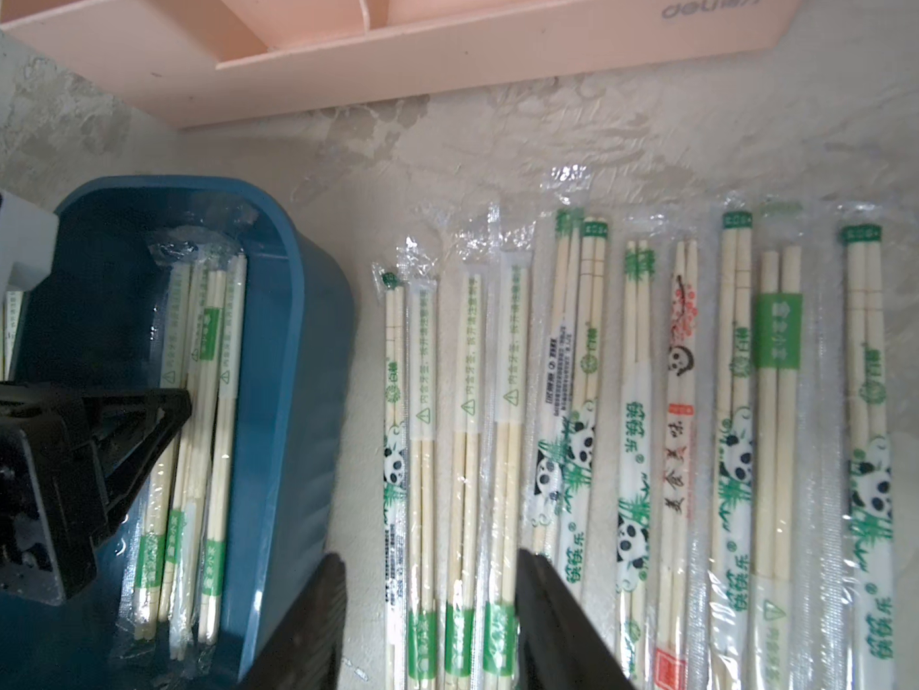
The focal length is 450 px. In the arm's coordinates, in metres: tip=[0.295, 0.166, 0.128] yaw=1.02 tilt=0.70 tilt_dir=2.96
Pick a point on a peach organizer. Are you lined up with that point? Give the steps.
Peach organizer: at (214, 34)
Spot straight below the gripper: (506, 506)
Offset right in the picture ≈ -0.125 m
Offset up in the picture ≈ 0.203 m
Picture right, in the arm's axes = (cos(yaw), sin(yaw)) = (cos(1.02), sin(1.02)) = (0.523, 0.852)
Picture up, in the arm's axes = (-sin(yaw), cos(yaw)) = (-0.852, 0.523)
Move = offset right × picture right + offset up × picture up = -0.125 × (0.523, 0.852) + 0.203 × (-0.852, 0.523) = (-0.238, 0.000) m
Target = tip + move = (0.295, 0.166) + (-0.238, 0.000) = (0.057, 0.166) m
Length of the move = √((-0.238)² + 0.000²) = 0.238 m
Lined up (within 0.02 m)? 0.238 ≥ 0.02, so no
